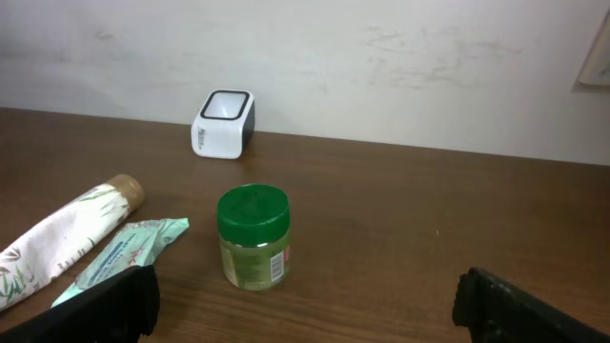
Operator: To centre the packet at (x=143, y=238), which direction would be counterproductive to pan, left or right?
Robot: right
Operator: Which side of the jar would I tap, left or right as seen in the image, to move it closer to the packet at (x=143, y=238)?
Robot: right
